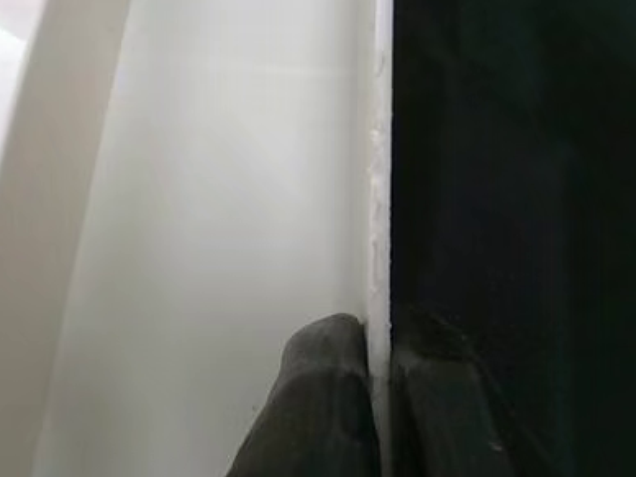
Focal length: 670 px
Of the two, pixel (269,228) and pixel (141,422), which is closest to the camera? pixel (141,422)
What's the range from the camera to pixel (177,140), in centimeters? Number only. 19.4
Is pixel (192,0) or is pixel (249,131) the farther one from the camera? pixel (192,0)
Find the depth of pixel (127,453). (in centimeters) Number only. 14.1
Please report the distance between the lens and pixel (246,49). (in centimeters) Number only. 21.1
